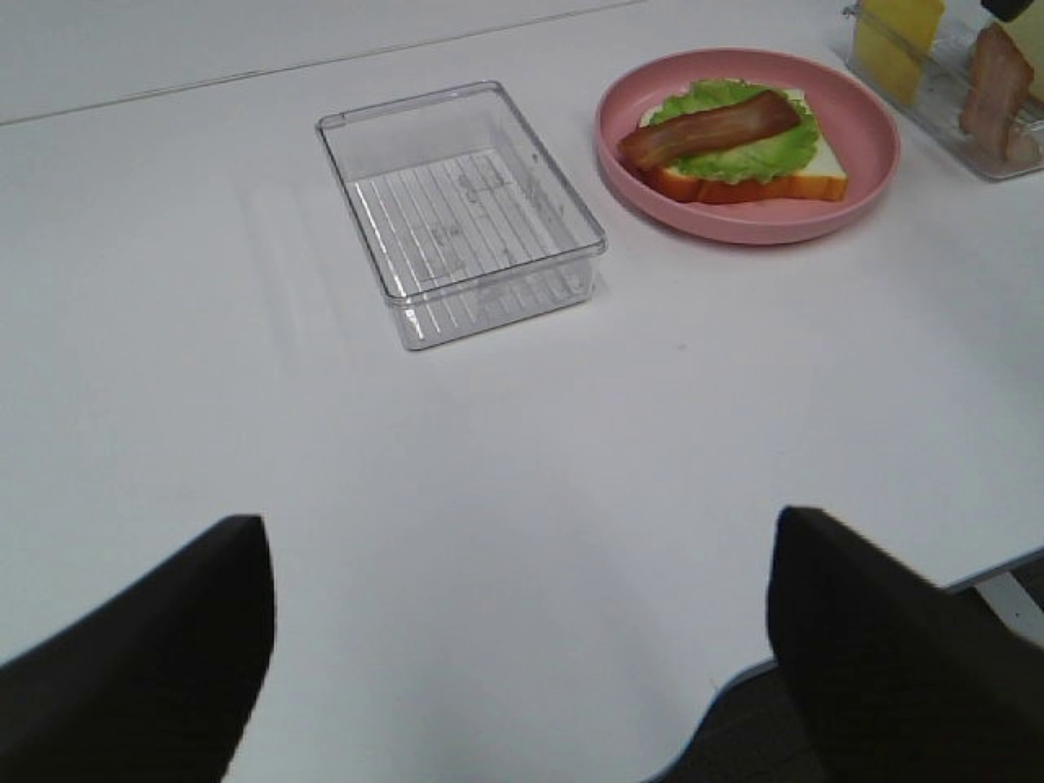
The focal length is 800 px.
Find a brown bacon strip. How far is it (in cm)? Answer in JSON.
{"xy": [762, 115], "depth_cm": 56.6}
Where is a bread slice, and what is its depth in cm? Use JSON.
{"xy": [821, 180], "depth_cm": 54.1}
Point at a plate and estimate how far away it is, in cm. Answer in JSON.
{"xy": [857, 123], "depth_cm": 58.5}
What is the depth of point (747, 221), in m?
0.510
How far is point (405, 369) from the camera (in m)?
0.464
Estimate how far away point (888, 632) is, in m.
0.088
